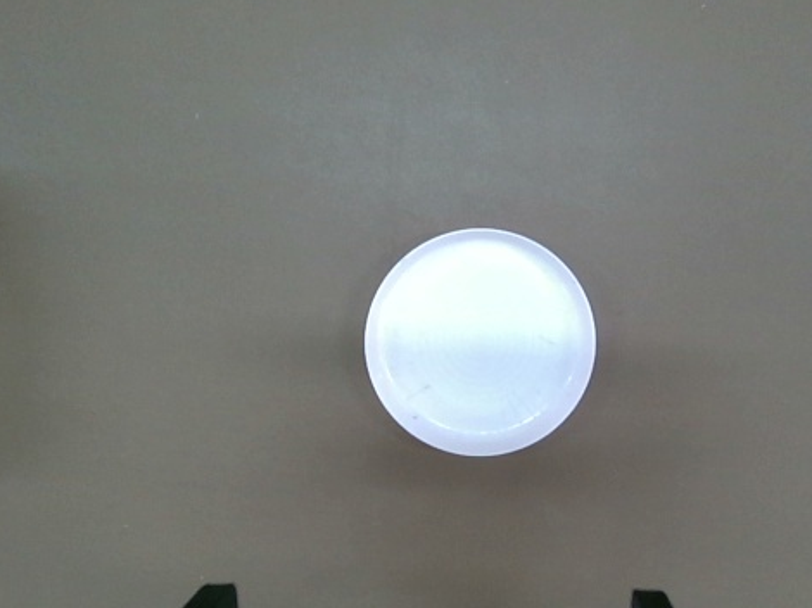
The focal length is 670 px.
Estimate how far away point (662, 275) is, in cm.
54.3
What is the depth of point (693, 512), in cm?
58.0
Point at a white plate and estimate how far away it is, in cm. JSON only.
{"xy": [477, 329], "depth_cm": 54.3}
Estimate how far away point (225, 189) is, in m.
0.524
